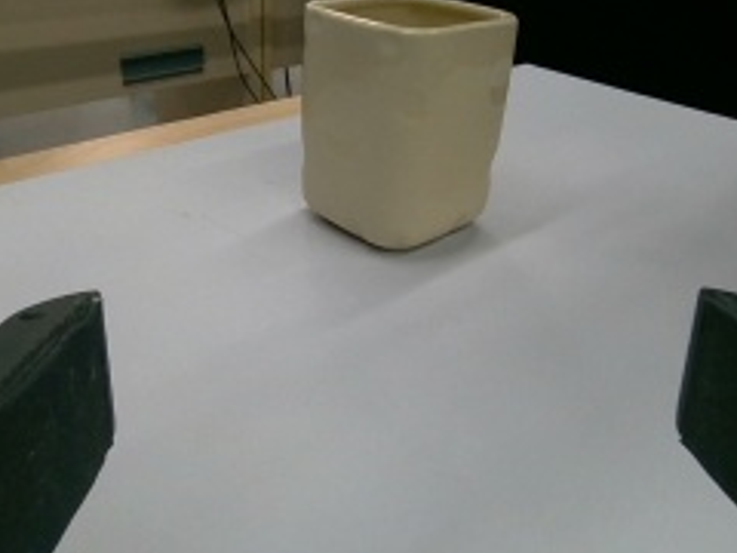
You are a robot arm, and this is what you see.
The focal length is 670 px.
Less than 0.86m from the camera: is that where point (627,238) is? yes
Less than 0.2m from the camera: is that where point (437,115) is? no
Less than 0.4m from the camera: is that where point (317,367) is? yes
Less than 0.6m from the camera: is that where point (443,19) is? yes
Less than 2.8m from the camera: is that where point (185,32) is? yes
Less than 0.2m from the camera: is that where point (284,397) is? no
